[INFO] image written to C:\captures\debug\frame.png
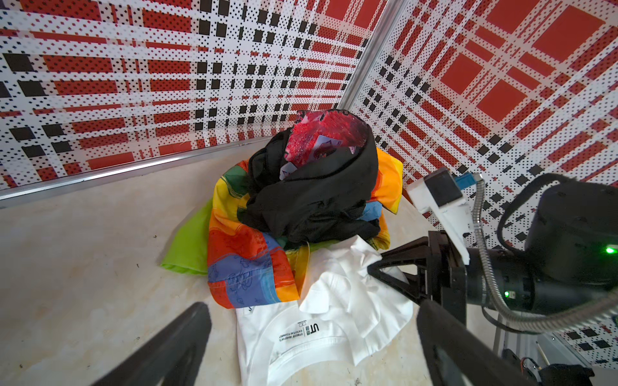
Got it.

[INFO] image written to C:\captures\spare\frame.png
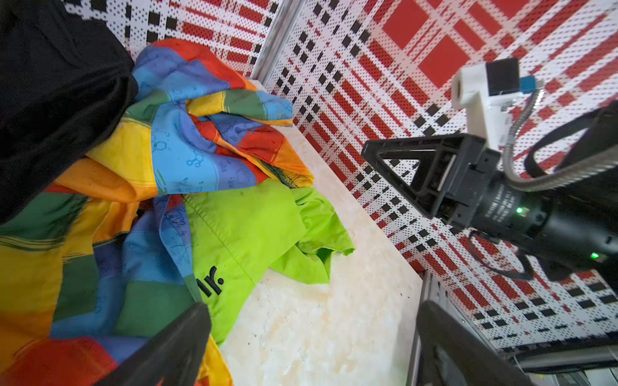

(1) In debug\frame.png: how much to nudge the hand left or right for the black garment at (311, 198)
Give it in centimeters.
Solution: 0.3 cm to the right
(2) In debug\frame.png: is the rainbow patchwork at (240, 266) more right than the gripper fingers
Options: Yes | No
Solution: No
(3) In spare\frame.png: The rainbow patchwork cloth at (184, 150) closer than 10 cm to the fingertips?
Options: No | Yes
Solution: No
